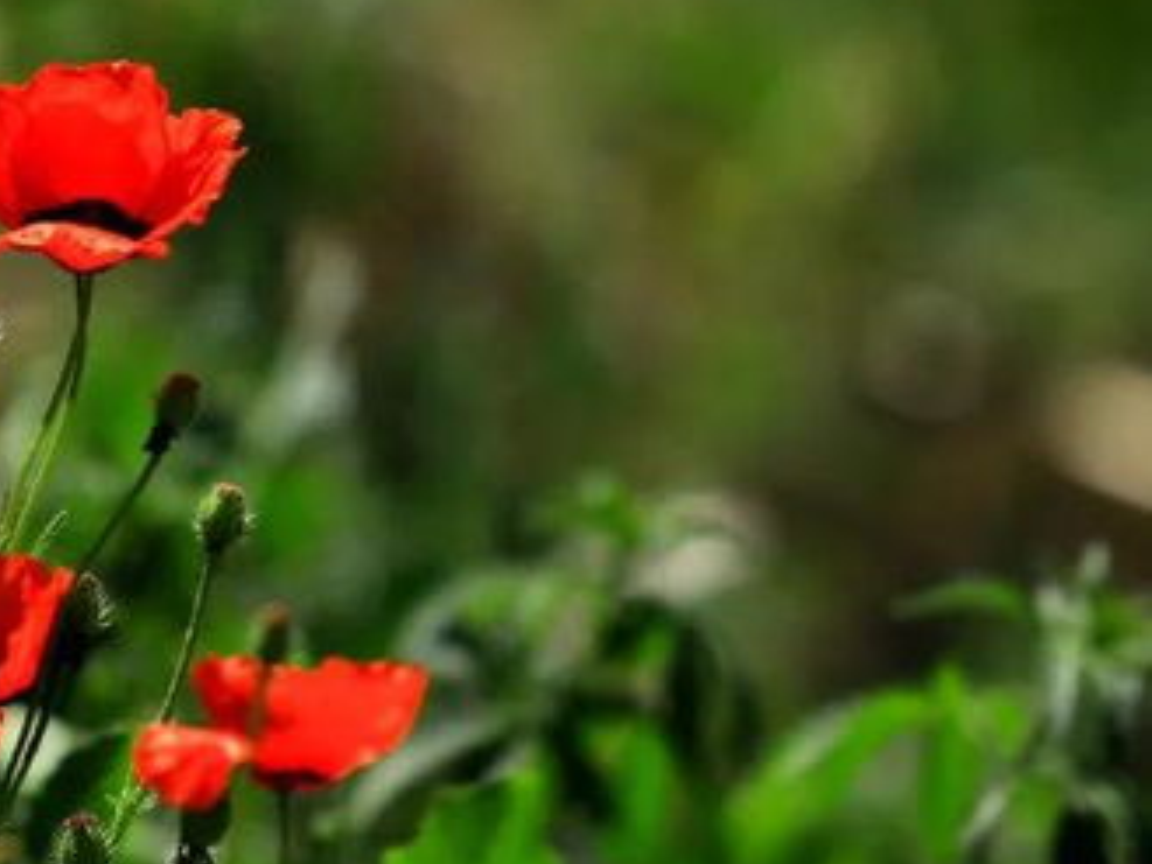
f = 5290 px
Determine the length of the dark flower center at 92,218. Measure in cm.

2.1cm.

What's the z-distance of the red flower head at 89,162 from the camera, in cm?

89.6cm.

